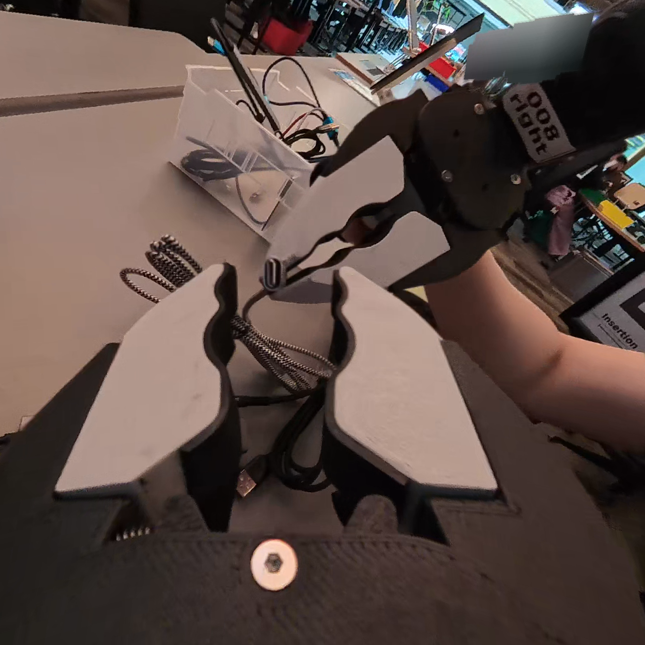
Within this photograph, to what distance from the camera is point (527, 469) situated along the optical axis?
7.1 centimetres

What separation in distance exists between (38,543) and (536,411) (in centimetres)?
47.8

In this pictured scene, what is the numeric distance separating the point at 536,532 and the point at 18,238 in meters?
0.319

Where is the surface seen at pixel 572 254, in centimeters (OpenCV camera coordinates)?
(242.3, -70.3, 401.2)

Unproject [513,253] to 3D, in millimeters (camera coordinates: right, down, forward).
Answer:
(1847, -712, 3964)

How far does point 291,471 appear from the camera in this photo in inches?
10.06

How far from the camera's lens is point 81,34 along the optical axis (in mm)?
472

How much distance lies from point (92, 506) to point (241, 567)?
0.027 m

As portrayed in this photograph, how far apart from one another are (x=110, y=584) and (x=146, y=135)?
1.559 ft

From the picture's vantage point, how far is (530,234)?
15.440ft

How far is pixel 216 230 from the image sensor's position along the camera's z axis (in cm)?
38.2

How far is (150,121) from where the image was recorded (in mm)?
437

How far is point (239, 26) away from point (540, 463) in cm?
507.6

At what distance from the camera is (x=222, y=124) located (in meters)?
0.357

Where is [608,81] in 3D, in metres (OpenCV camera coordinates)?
(0.100, -0.087, 0.142)

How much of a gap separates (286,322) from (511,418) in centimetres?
28.8

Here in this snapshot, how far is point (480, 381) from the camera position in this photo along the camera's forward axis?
0.087 metres

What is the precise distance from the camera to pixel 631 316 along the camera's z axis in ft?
2.493
